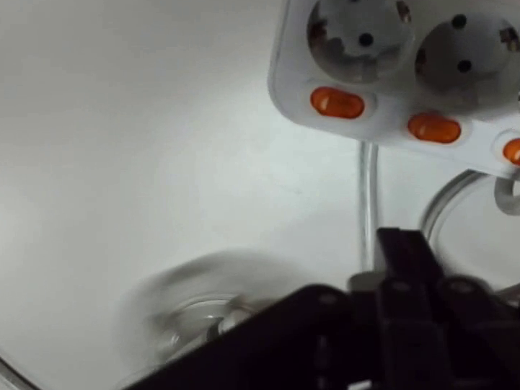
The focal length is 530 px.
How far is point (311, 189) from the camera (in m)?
0.293
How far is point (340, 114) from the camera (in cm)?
22.1
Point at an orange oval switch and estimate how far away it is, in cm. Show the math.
Pixel: (337, 104)
Opposite edges: (310, 98), (364, 109)
Apparent size = √((364 - 310)² + (109 - 98)²) = 55 px
Real size ≈ 2.3 cm
Distance from the camera = focal length × real size / apparent size = 530 × 2.3 / 55 = 22.2 cm
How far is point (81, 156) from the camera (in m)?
0.291
